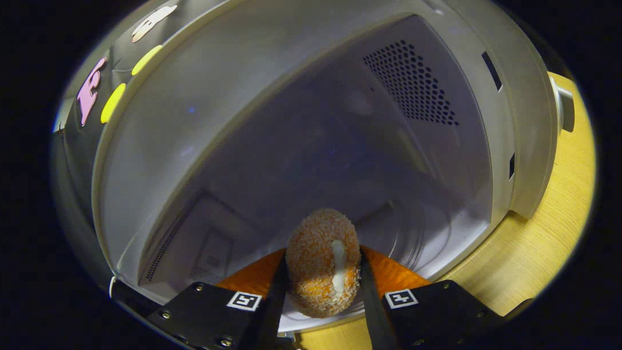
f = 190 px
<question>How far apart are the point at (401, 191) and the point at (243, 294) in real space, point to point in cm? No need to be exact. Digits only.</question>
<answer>19</answer>
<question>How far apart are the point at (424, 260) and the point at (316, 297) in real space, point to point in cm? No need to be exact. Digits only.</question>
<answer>10</answer>
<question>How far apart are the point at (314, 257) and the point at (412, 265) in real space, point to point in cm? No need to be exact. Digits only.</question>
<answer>9</answer>
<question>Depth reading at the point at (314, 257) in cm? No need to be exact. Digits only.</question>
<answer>10</answer>
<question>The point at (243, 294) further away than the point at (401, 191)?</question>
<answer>no</answer>
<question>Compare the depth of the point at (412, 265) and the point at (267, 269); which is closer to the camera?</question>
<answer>point at (267, 269)</answer>
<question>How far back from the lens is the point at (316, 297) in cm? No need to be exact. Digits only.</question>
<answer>9</answer>
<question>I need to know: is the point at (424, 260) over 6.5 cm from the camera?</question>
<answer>yes</answer>
